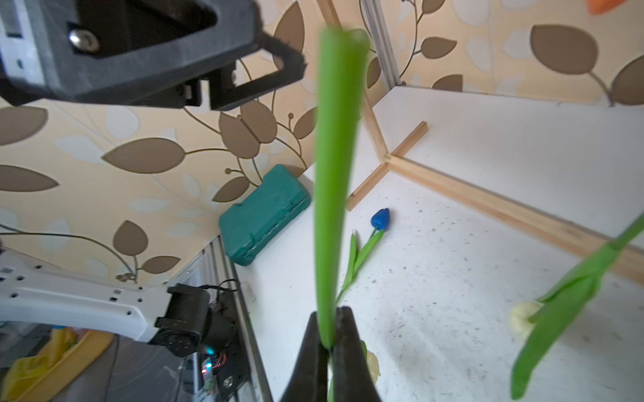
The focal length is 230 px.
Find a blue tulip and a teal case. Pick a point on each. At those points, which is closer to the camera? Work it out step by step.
Blue tulip: pixel (381, 218), depth: about 42.0 cm
Teal case: pixel (256, 218), depth: about 58.2 cm
Depths: 42.0 < 58.2
Closer to the camera: blue tulip
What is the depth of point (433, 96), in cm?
60.4
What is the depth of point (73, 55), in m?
0.084
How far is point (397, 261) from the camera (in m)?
0.387
